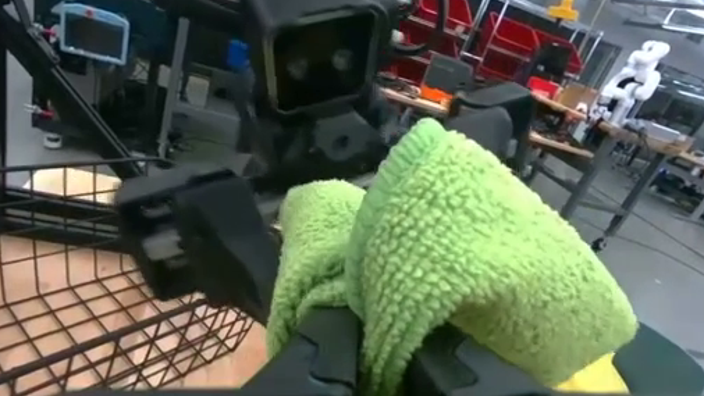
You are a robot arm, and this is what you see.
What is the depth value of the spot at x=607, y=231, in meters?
3.797
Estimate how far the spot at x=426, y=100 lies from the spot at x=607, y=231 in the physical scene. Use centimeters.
201.6
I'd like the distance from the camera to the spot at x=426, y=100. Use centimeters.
297.4
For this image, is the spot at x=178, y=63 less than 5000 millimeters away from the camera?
Yes.
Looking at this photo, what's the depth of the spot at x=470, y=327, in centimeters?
7.9
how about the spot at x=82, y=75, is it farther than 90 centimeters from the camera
Yes.
